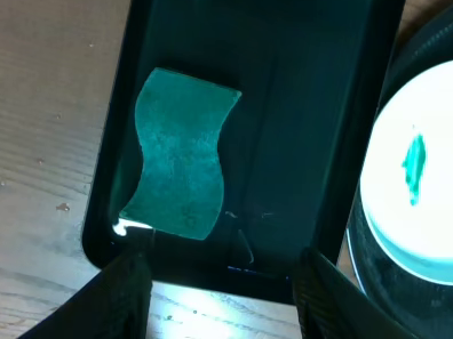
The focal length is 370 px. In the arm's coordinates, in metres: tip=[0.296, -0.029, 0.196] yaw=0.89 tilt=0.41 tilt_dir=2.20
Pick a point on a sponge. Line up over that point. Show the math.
Sponge: at (183, 167)
Going straight down, the gripper lands at: (194, 164)
Offset right in the image ≈ -0.008 m
Offset up in the image ≈ -0.001 m
Image right, in the arm's axes = (cos(yaw), sin(yaw)) = (cos(0.89), sin(0.89)) = (0.629, 0.777)
Image up, in the arm's axes = (-sin(yaw), cos(yaw)) = (-0.777, 0.629)
Move = offset right * image right + offset up * image up = -0.008 * (0.629, 0.777) + (-0.001) * (-0.777, 0.629) = (-0.004, -0.007) m
Goal = tip + move = (0.296, -0.029) + (-0.004, -0.007) = (0.292, -0.036) m
Length of the move = sqrt((-0.004)^2 + (-0.007)^2) = 0.008 m
Lined up before the move (within 0.02 m)? 0.008 < 0.02, so yes
